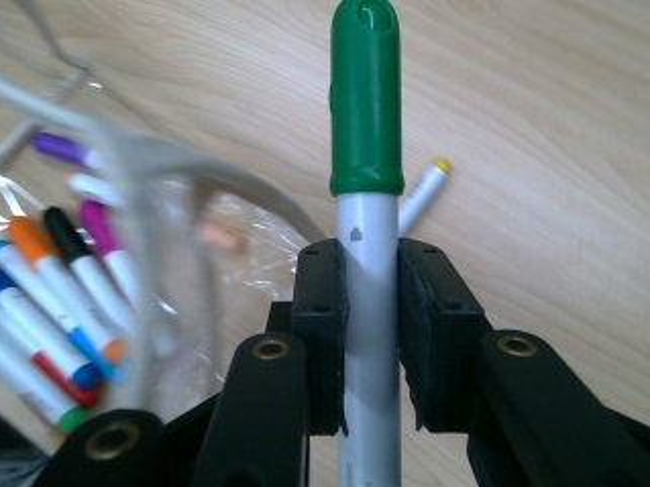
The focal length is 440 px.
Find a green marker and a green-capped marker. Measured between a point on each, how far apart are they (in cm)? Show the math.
Green marker: pixel (47, 402), depth ≈ 26.7 cm
Green-capped marker: pixel (365, 53), depth ≈ 10.9 cm
Offset across the image ≈ 23.1 cm
Depth offset = 26.7 − 10.9 = 15.8 cm
Total distance = √(offset across the image² + depth offset²) = √(23.1² + 15.8²) = 28.0 cm
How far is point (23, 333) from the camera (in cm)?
28.0
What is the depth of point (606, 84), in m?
0.308
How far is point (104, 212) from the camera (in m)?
0.300
